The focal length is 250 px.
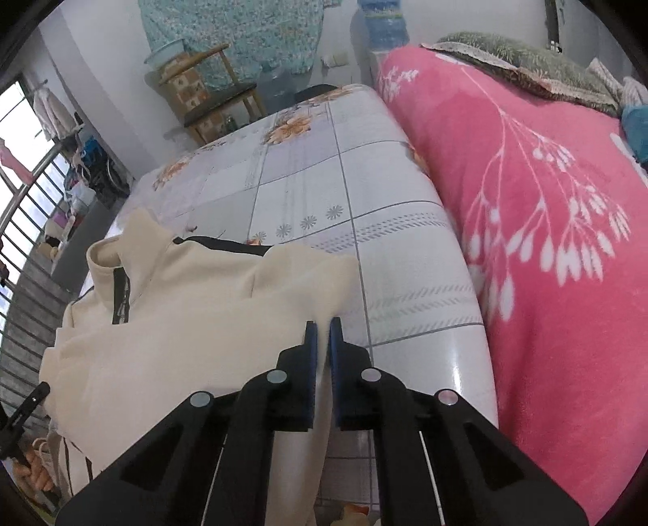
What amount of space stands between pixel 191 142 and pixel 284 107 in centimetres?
70.0

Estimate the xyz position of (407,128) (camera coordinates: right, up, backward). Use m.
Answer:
(0.109, 0.177, -0.268)

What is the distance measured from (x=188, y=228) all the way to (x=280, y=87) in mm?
1525

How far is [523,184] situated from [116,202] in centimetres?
229.4

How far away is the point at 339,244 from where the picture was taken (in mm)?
178

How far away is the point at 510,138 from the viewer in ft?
0.496

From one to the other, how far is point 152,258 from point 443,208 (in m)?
0.269

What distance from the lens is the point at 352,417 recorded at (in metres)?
0.063

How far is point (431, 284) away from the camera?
0.455 feet

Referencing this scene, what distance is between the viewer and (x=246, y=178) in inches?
11.45

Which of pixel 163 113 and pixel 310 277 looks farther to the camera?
pixel 163 113

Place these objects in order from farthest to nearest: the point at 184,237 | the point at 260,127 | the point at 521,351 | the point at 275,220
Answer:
the point at 260,127, the point at 184,237, the point at 275,220, the point at 521,351

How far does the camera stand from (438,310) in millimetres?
129

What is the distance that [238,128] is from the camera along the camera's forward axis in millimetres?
1534

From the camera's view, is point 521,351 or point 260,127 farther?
point 260,127

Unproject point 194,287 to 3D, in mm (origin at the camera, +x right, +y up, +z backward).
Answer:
(-112, -17, -201)

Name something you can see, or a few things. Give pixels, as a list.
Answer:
- pink blanket [546, 202]

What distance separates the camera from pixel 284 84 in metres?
1.291
